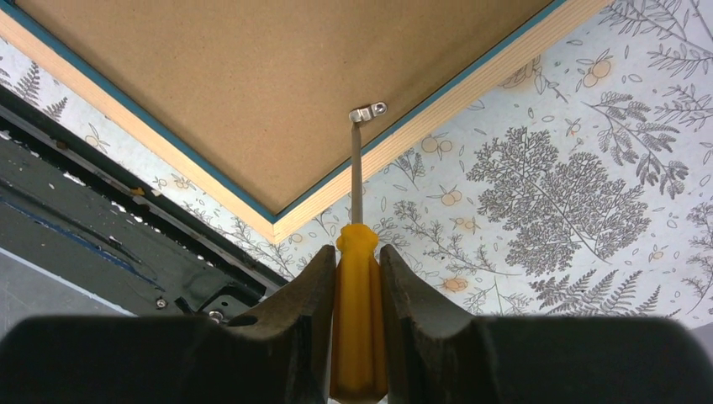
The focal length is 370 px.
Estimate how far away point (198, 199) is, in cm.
27.8
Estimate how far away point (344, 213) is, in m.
0.279
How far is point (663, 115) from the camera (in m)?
0.223
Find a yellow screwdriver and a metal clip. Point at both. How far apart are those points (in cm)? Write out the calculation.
Yellow screwdriver: pixel (357, 378), depth: about 9.7 cm
Metal clip: pixel (362, 114), depth: about 21.9 cm
Gap in the image plane: about 10.1 cm
Depth gap = 21.9 - 9.7 = 12.2 cm
Total distance = sqrt(gap in the image plane^2 + depth gap^2) = sqrt(10.1^2 + 12.2^2) = 15.8 cm
